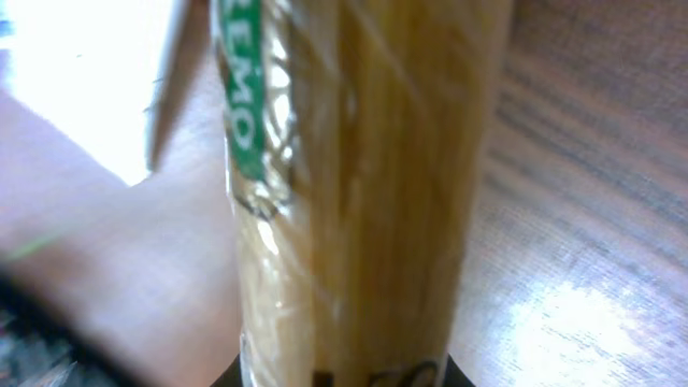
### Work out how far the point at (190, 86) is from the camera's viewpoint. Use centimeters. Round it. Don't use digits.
fourteen centimetres

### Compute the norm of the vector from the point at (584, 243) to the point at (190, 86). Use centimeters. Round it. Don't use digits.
fifteen centimetres

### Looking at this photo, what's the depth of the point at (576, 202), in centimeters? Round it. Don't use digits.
eleven centimetres

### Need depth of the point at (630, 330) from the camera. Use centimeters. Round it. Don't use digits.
twelve centimetres

